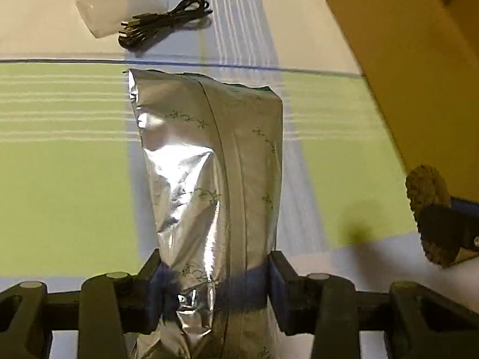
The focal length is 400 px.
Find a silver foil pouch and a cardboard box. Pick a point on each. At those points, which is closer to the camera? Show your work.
Silver foil pouch: pixel (211, 137), depth ≈ 14.1 cm
Cardboard box: pixel (470, 99), depth ≈ 27.6 cm
Depths: 14.1 < 27.6
Answer: silver foil pouch
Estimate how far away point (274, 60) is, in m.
0.37
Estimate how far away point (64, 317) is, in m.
0.09
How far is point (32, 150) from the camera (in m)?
0.26
